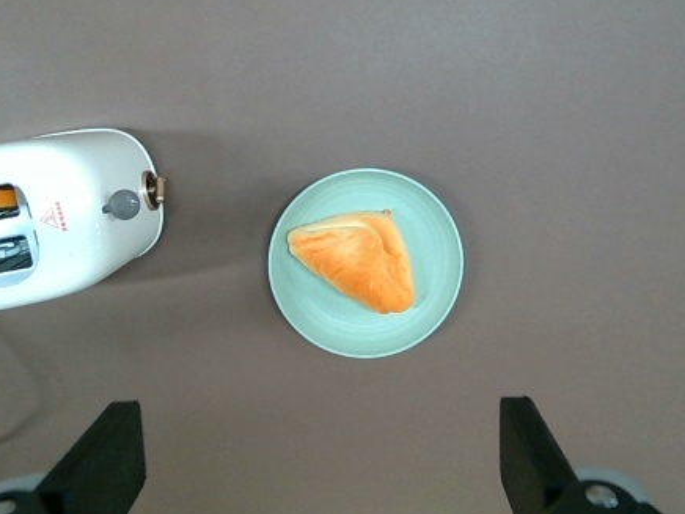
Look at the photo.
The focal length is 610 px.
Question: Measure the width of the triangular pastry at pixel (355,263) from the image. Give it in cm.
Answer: 9.5 centimetres.

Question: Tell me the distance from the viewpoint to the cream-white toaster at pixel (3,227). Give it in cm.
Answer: 47.2 centimetres.

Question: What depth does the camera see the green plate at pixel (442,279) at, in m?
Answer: 0.636 metres.

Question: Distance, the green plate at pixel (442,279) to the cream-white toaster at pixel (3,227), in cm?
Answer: 40.5 centimetres.

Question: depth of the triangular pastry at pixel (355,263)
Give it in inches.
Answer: 23.6 inches.

